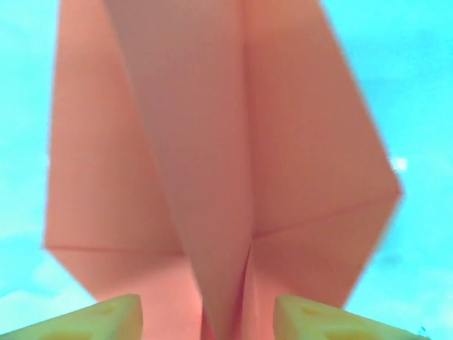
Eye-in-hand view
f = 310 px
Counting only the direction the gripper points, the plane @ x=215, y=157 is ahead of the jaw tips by 3.1cm.
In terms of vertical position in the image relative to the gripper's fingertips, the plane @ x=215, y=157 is further up.
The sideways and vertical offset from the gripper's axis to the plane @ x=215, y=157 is 0.2cm right and 3.7cm up.
